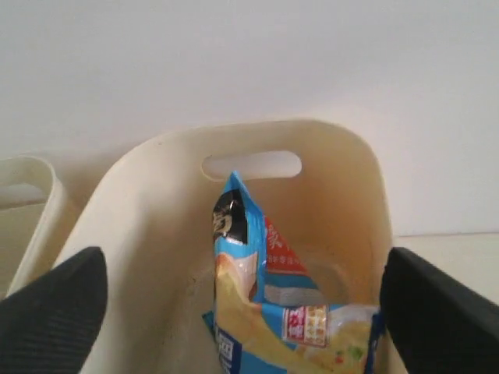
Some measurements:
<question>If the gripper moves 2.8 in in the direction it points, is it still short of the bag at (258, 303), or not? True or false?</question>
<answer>false</answer>
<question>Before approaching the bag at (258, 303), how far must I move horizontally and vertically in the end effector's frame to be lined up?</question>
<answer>0.2 in to the right, 2.0 in down</answer>
